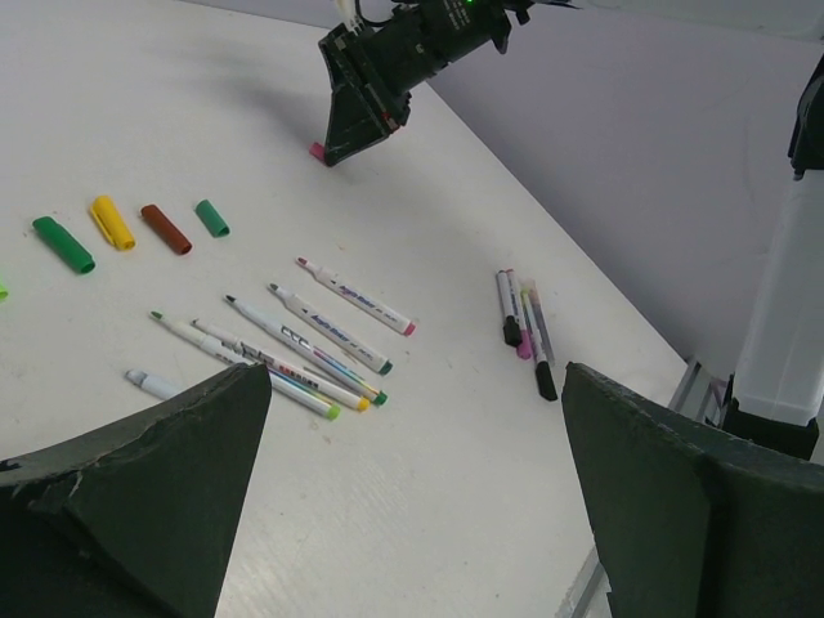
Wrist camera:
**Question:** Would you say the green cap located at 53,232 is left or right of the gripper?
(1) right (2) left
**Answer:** 2

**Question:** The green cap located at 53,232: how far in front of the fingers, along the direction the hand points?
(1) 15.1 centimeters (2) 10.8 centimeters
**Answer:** 1

